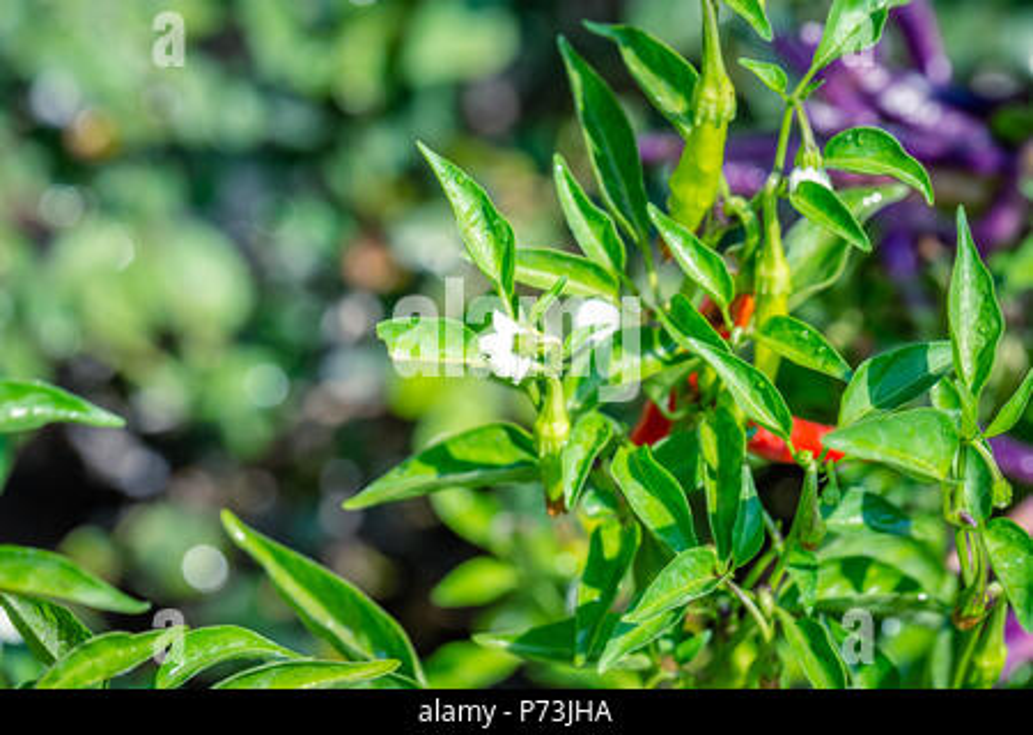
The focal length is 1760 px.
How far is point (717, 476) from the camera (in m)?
0.432
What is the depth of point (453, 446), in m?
0.453
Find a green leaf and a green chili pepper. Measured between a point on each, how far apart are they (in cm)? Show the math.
Green leaf: pixel (609, 143), depth ≈ 47.4 cm
Green chili pepper: pixel (770, 279), depth ≈ 43.3 cm
Difference in the image plane ≈ 5.4 cm
Depth difference = 47.4 - 43.3 = 4.1 cm
Distance = √(difference in the image plane² + depth difference²) = √(5.4² + 4.1²) = 6.8 cm
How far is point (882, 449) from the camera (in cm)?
39.4
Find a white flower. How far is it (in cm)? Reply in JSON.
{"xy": [506, 347], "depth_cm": 40.4}
